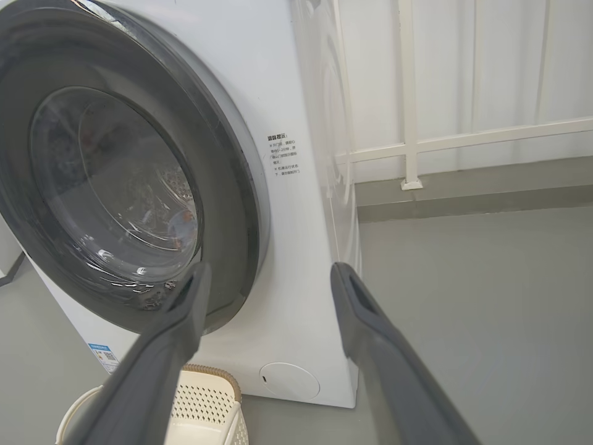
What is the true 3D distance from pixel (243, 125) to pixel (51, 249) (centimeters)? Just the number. 41.2
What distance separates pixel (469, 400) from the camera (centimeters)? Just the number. 52.6
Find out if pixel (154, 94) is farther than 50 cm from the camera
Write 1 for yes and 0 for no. 0
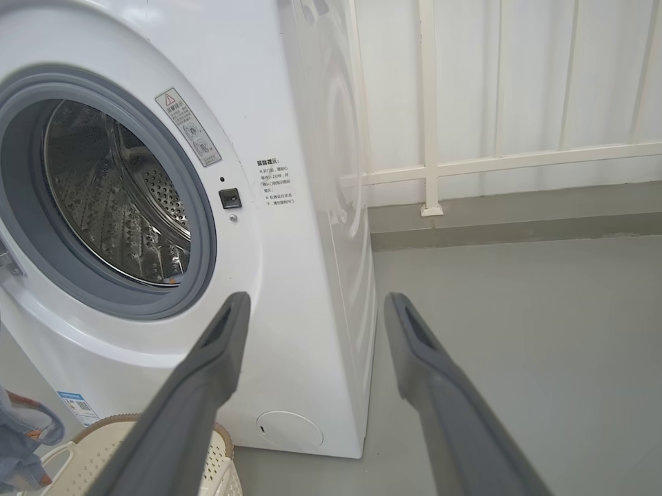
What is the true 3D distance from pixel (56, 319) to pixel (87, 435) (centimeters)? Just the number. 18.8
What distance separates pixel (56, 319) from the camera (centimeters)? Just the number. 49.7
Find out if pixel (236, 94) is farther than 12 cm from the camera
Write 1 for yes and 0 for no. 1
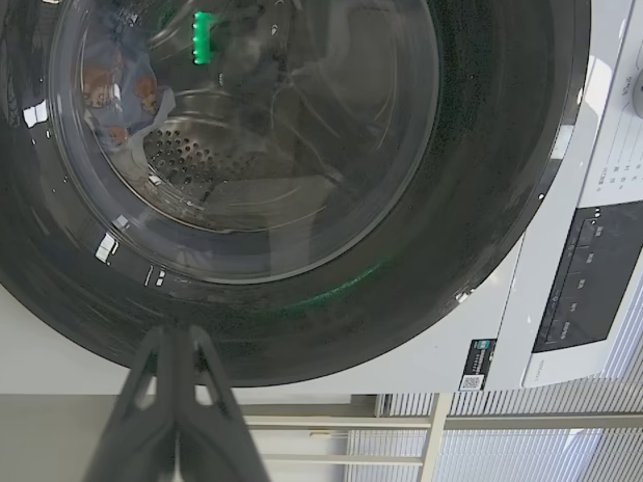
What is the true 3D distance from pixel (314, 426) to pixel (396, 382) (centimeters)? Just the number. 115.8
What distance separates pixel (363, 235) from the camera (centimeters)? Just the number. 43.4
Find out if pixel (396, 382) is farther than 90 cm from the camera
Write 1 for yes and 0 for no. 0
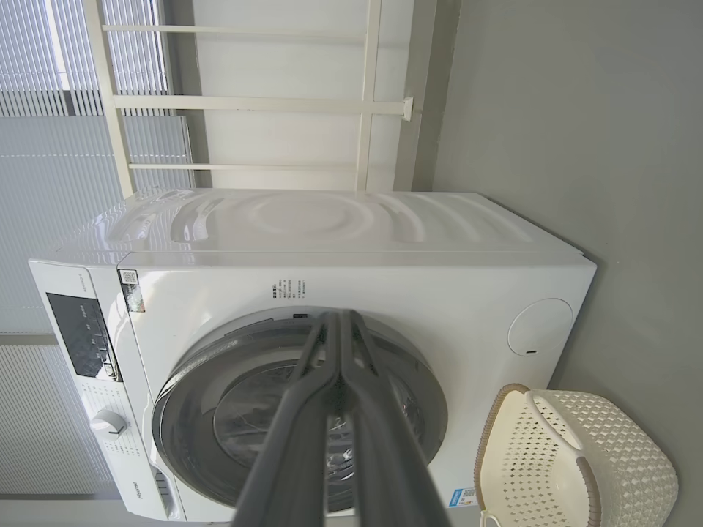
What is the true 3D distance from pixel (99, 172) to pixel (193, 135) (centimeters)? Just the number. 38.8
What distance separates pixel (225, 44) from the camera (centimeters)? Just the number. 102.9
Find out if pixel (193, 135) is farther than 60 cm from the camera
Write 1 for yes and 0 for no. 1
